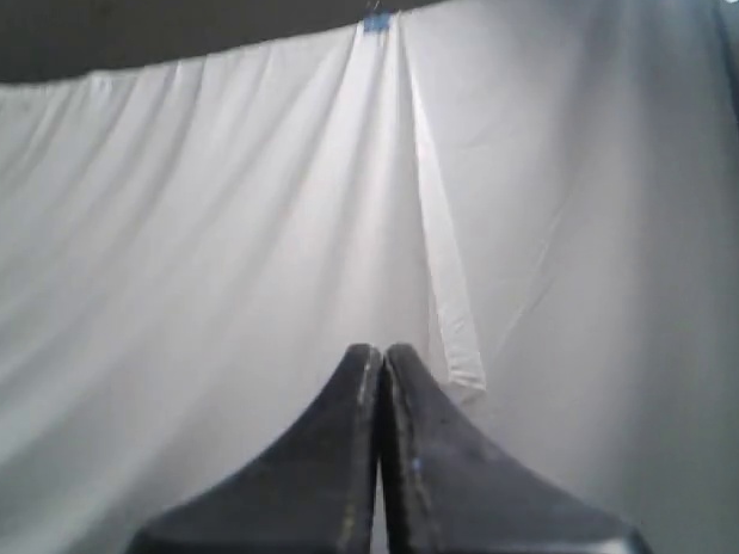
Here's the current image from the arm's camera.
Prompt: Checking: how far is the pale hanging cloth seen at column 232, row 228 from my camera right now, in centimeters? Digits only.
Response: 116.3

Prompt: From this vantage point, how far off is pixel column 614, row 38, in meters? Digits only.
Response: 1.064

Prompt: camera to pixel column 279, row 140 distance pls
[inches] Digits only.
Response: 45.1

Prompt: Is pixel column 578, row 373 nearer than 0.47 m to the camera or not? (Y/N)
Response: N.

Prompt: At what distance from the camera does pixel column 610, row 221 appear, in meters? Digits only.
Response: 1.069

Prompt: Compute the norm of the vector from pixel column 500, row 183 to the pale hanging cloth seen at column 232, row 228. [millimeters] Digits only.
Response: 528

